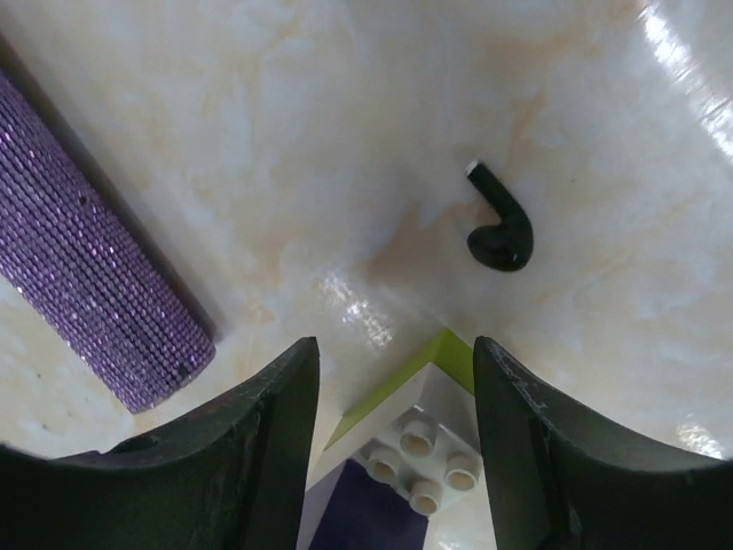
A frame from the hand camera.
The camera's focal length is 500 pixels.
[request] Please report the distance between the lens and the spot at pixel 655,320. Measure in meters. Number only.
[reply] 0.137
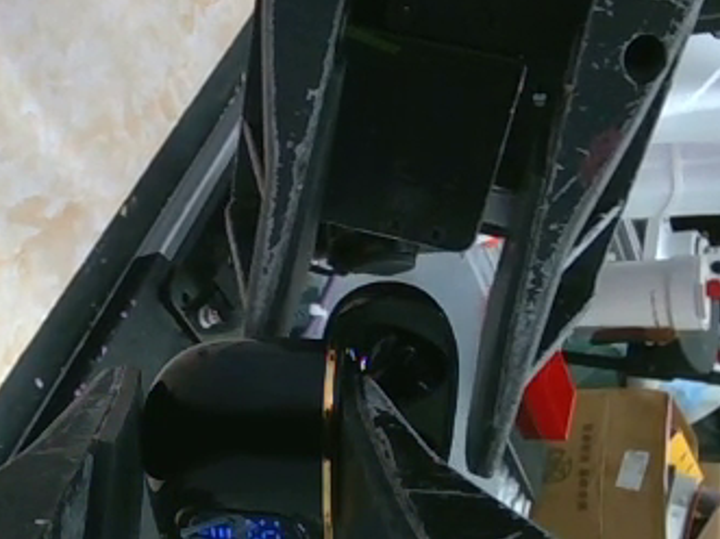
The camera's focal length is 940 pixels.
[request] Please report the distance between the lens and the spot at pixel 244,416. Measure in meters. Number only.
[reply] 0.132
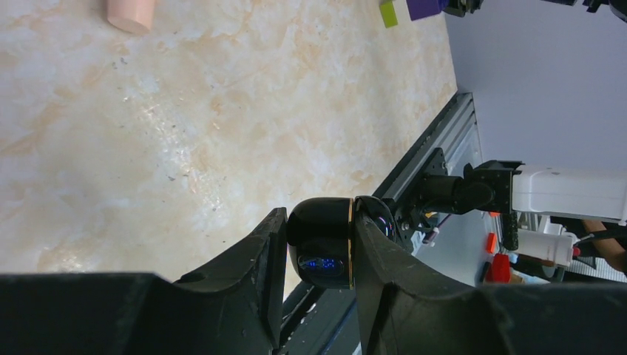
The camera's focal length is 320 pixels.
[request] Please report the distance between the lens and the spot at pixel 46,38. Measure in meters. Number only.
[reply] 0.189
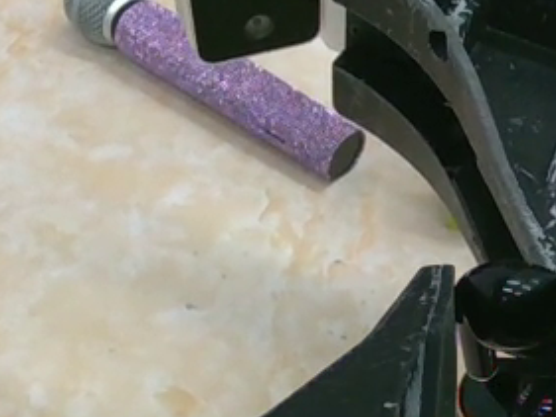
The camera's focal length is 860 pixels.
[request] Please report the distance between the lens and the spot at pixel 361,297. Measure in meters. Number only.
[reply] 0.485
